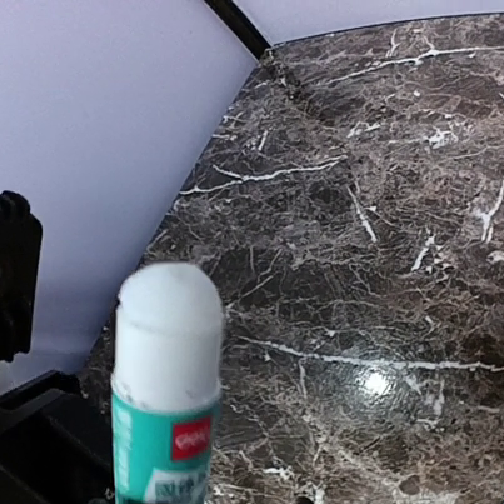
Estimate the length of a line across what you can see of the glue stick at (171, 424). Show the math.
True size ≈ 2.1 cm
Edges: (113, 422), (215, 426)
Size in the image = sqrt((215 - 113)^2 + (426 - 422)^2) = 102 px
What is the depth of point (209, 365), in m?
0.083
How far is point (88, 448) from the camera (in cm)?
13.7
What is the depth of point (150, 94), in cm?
65.3
